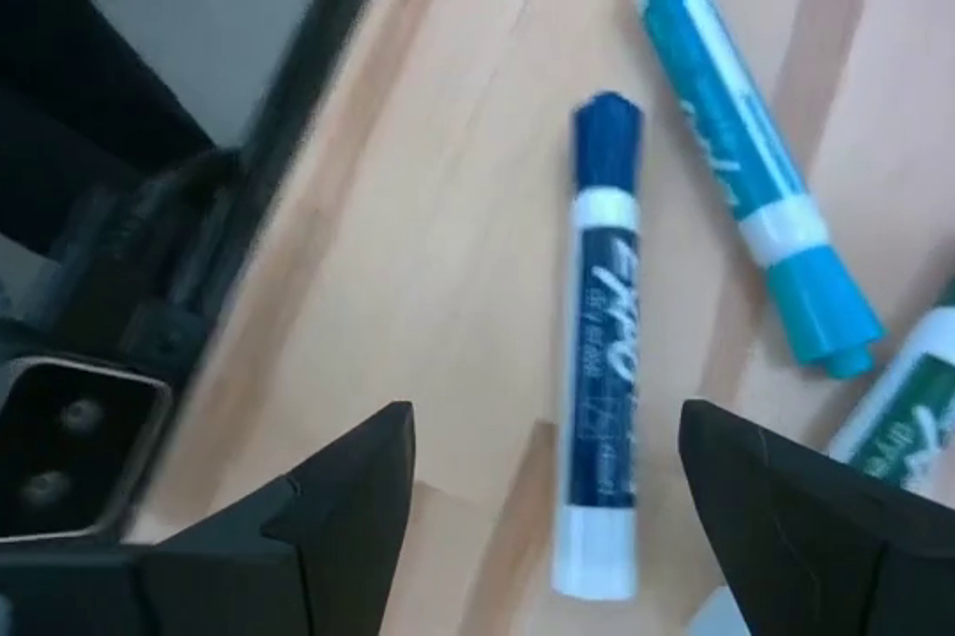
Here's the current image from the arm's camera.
The gap between the jaw tips and the green marker at (948, 345) is about 8.5 centimetres.
The axial distance from the jaws to the dark blue Expo marker at (605, 336) is 2.5 centimetres.
To grasp the dark blue Expo marker at (605, 336), the jaws have to slide right.
From the lens, the light blue marker at (756, 168) is about 13.2 centimetres away.
The gripper, to aim squarely at the light blue marker at (756, 168), must move in the image up.
